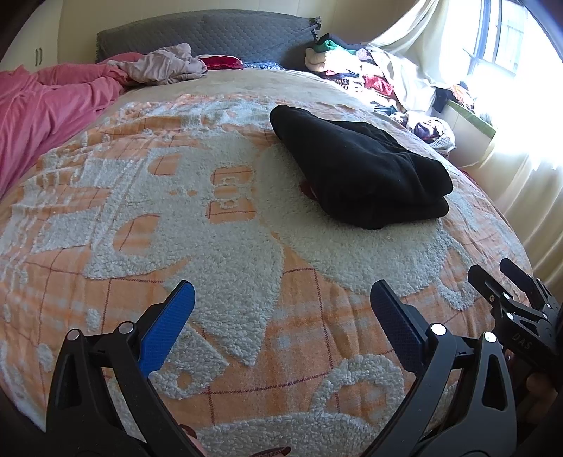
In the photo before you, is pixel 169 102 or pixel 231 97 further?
pixel 231 97

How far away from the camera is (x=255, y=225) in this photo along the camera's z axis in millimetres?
193

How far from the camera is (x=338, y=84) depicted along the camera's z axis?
136.1 cm

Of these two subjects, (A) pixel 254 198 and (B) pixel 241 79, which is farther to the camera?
(B) pixel 241 79

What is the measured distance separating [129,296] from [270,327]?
0.104 metres

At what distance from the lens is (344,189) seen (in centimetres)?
18.0

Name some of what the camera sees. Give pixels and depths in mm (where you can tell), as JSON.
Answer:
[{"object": "pink duvet", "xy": [46, 102]}, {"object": "black garment", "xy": [359, 165], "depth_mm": 178}, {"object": "grey headboard", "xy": [211, 35]}, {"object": "crumpled pale cloth", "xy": [165, 65], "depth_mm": 744}]

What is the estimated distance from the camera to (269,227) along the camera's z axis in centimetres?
19.3

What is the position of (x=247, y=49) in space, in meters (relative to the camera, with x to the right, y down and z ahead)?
(-0.300, -1.557, 1.447)

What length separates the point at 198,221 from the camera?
7.44 inches

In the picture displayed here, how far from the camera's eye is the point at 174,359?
0.339 feet

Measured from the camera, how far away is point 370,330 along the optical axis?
0.137 meters

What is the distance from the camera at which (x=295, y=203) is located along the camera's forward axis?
22.5 cm

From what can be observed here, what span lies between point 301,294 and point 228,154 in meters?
0.220

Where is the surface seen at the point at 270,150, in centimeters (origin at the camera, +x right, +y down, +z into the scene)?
(-1.6, -10.9, 30.7)

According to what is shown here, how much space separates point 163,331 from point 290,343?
82 mm

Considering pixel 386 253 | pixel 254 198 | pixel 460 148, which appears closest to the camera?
pixel 386 253

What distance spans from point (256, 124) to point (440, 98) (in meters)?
1.949
